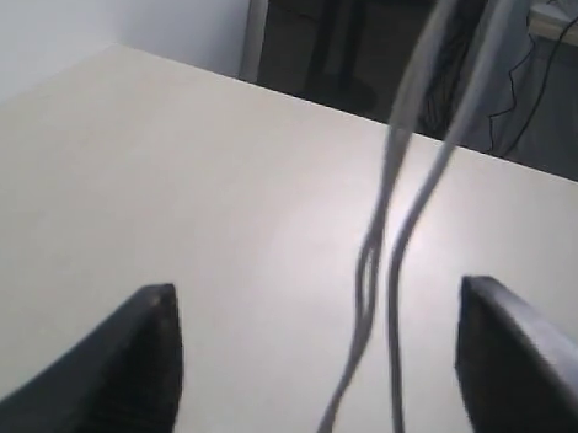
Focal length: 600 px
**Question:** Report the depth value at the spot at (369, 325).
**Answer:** 47.9 cm.

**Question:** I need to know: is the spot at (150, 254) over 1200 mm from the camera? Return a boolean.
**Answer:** False

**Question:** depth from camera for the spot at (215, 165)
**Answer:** 64.5 cm.

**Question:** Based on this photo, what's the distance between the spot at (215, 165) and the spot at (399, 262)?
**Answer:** 22.4 cm.

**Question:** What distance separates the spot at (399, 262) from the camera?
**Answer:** 54.6 cm.

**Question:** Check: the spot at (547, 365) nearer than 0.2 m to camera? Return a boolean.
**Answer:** True

